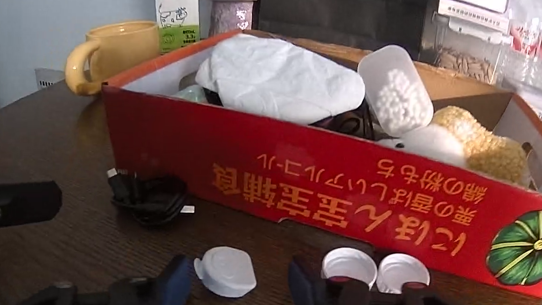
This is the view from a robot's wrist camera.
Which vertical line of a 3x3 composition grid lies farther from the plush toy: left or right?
left
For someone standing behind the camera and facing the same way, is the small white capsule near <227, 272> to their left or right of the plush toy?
left
